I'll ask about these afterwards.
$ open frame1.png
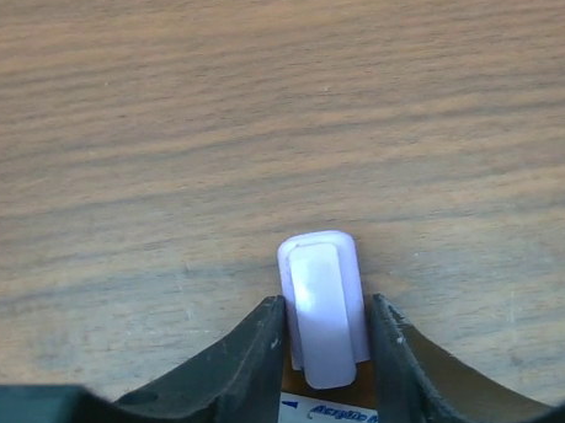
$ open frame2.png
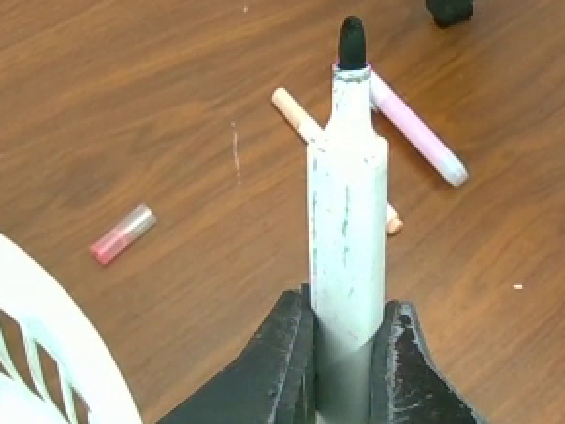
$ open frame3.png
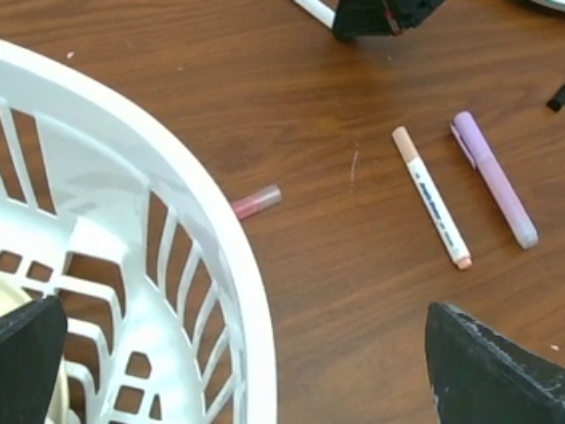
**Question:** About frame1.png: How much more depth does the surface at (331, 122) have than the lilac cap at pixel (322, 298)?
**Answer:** 0.025 m.

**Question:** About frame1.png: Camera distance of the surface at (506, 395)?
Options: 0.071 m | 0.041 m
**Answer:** 0.071 m

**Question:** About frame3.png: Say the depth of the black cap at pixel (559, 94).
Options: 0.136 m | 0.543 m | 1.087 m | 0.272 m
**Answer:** 0.543 m

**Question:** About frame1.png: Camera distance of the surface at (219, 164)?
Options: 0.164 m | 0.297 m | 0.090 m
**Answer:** 0.164 m

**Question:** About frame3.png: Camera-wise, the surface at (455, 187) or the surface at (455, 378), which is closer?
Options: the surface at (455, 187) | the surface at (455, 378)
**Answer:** the surface at (455, 378)

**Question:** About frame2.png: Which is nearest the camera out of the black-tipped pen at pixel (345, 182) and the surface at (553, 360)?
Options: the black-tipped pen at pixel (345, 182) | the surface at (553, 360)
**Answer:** the black-tipped pen at pixel (345, 182)

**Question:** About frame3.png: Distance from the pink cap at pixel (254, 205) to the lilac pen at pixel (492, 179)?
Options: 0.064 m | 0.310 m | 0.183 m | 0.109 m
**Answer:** 0.183 m

